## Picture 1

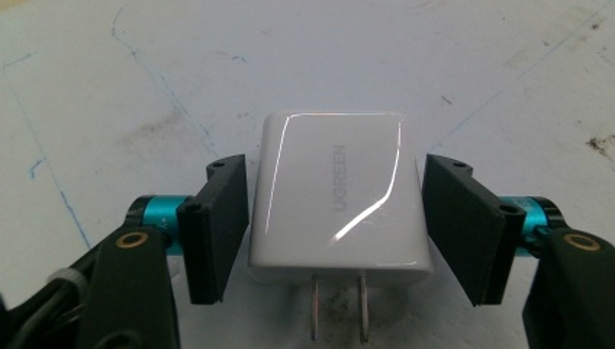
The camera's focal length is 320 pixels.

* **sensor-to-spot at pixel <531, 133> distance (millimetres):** 126
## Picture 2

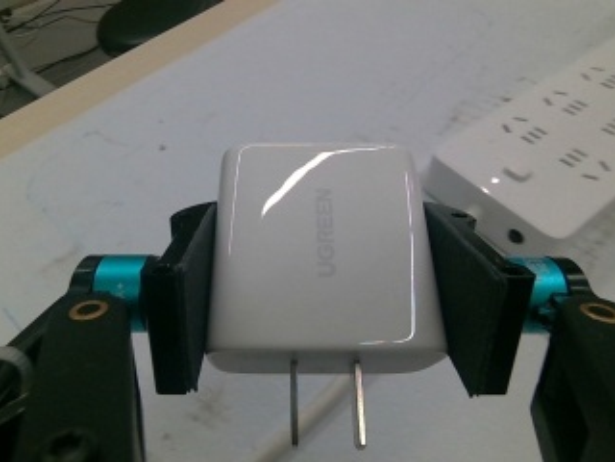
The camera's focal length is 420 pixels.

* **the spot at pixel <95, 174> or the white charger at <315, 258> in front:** white charger at <315, 258>
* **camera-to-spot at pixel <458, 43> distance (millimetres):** 383
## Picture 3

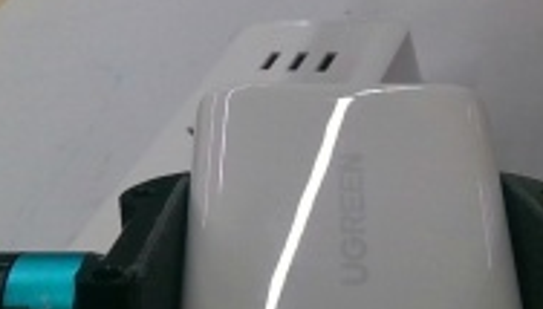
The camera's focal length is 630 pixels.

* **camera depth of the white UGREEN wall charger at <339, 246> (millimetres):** 81
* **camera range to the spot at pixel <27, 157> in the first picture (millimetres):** 125
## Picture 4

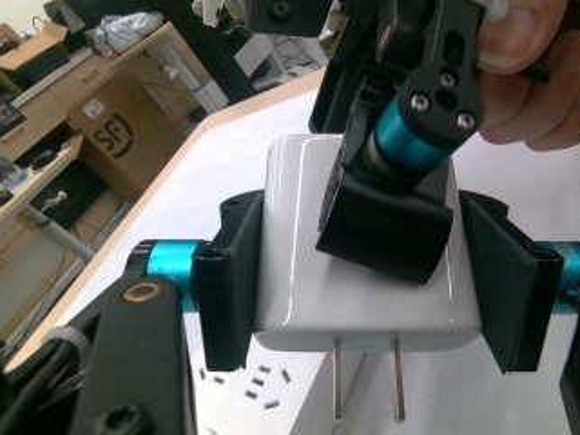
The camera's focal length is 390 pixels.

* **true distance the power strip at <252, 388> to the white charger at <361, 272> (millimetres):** 132
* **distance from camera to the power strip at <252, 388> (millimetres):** 192
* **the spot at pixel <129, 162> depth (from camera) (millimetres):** 2566
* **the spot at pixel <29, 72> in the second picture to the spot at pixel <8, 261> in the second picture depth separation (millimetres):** 1246
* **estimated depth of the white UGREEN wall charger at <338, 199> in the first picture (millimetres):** 79
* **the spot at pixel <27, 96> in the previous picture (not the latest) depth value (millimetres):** 408
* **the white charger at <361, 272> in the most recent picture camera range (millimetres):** 85
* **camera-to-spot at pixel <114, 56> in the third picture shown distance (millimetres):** 410
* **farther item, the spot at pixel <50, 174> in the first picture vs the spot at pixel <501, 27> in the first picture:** spot at pixel <501, 27> in the first picture
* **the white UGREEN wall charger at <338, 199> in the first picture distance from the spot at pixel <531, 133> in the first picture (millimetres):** 97
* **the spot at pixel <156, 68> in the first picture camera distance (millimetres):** 147
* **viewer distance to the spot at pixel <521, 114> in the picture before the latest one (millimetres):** 250
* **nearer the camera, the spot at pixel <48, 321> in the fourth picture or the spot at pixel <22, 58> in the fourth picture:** spot at pixel <48, 321> in the fourth picture
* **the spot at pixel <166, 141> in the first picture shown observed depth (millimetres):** 127
